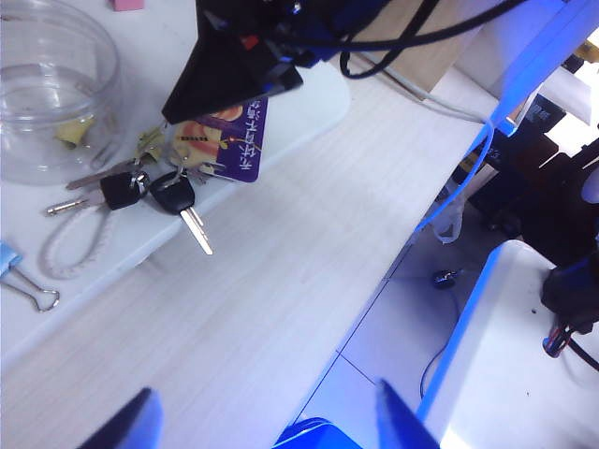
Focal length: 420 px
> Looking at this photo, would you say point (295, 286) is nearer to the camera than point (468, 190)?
yes
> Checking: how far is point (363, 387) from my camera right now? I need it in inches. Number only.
44.2
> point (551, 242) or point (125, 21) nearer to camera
point (125, 21)
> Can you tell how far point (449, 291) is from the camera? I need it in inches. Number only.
54.2
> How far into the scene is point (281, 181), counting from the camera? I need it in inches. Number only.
16.7
